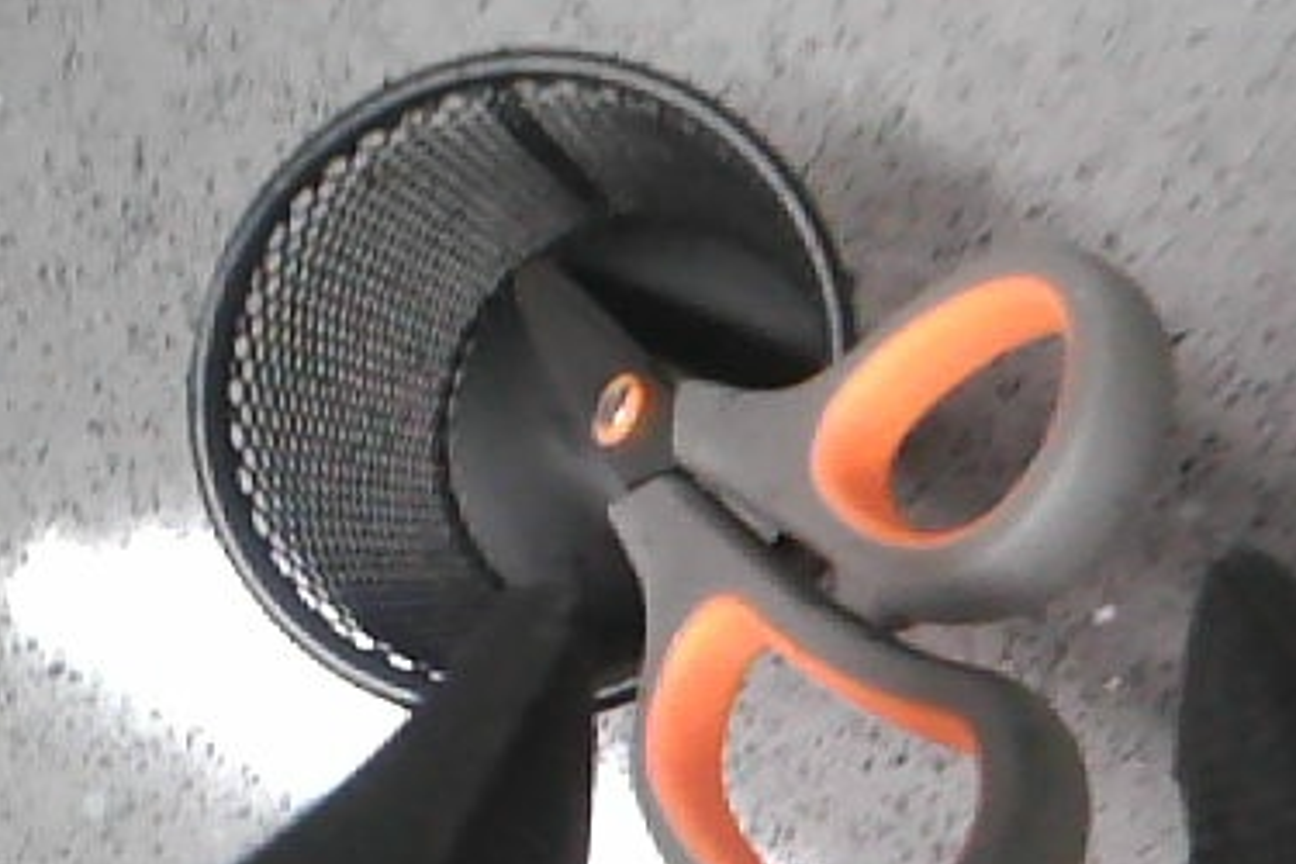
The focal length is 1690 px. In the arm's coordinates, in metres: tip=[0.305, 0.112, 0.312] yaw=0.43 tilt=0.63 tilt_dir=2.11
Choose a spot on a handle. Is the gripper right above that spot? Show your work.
Handle: at (724, 609)
Where the gripper would land: (930, 695)
Error right in the picture: about -0.023 m
Error up in the picture: about 0.010 m
Picture right, in the arm's axes = (cos(yaw), sin(yaw)) = (cos(0.43), sin(0.43)) = (0.909, 0.417)
Picture up, in the arm's axes = (-sin(yaw), cos(yaw)) = (-0.417, 0.909)
Move = error right * picture right + error up * picture up = -0.023 * (0.909, 0.417) + 0.010 * (-0.417, 0.909) = (-0.025, -0.001) m
New position = tip + move = (0.305, 0.112) + (-0.025, -0.001) = (0.280, 0.111) m
Length of the move = sqrt((-0.025)^2 + (-0.001)^2) = 0.025 m
Lined up (within 0.02 m)? 0.025 >= 0.02, so no
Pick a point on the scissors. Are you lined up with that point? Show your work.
Scissors: at (724, 471)
Where the gripper would land: (930, 695)
Error right in the picture: about -0.025 m
Error up in the picture: about 0.026 m
Picture right, in the arm's axes = (cos(yaw), sin(yaw)) = (cos(0.43), sin(0.43)) = (0.909, 0.417)
Picture up, in the arm's axes = (-sin(yaw), cos(yaw)) = (-0.417, 0.909)
Move = error right * picture right + error up * picture up = -0.025 * (0.909, 0.417) + 0.026 * (-0.417, 0.909) = (-0.034, 0.013) m
New position = tip + move = (0.305, 0.112) + (-0.034, 0.013) = (0.271, 0.125) m
Length of the move = sqrt((-0.034)^2 + 0.013^2) = 0.036 m
Lined up (within 0.02 m)? 0.036 >= 0.02, so no
